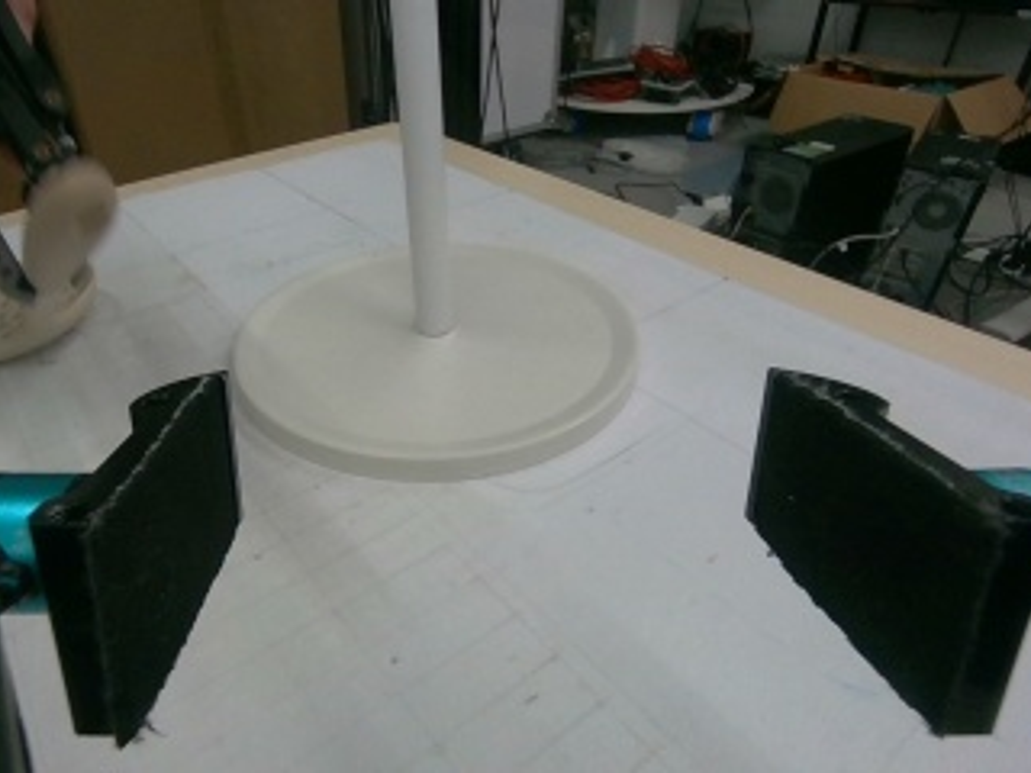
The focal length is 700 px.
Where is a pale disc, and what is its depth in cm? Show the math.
Pixel: (394, 404)
Edges: (233, 363), (636, 363)
Apparent size = 636 - 233 = 403 px
True size ≈ 19.8 cm
Depth = focal length * true size / apparent size = 700 * 19.8 / 403 = 34.4 cm
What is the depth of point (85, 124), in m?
1.755
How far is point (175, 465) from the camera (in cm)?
7.9
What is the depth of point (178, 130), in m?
1.909
